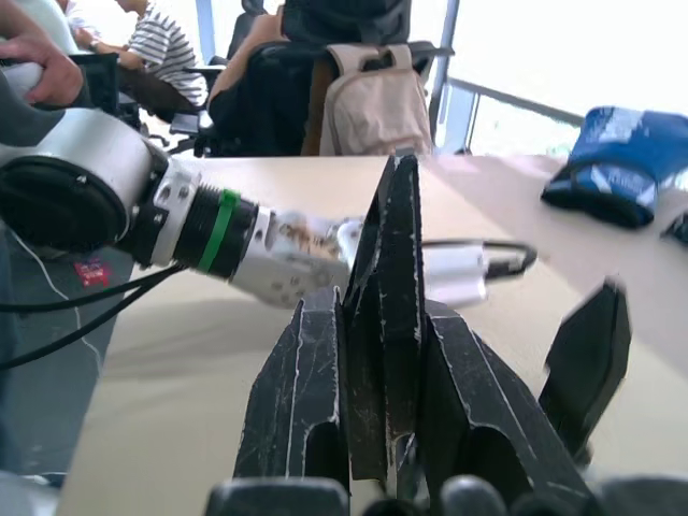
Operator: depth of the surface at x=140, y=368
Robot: Estimated at 27.4 cm.
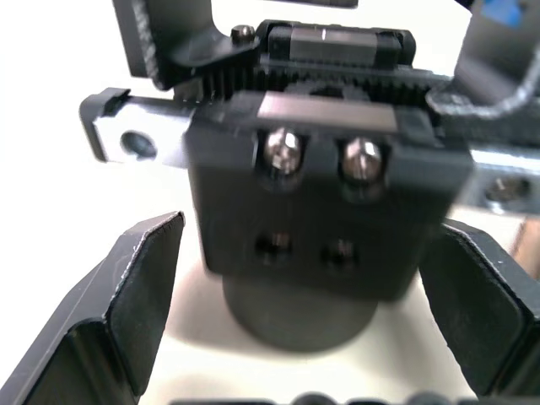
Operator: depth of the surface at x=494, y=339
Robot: Estimated at 6.3 cm.
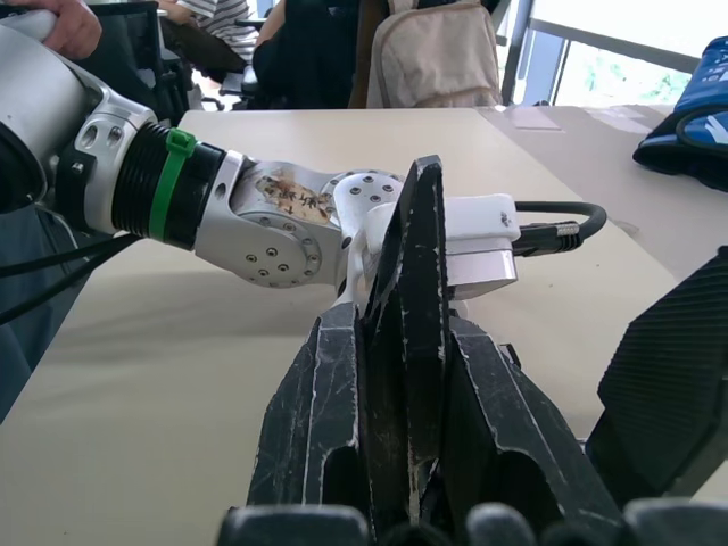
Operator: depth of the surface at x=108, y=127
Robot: Estimated at 19.8 cm.
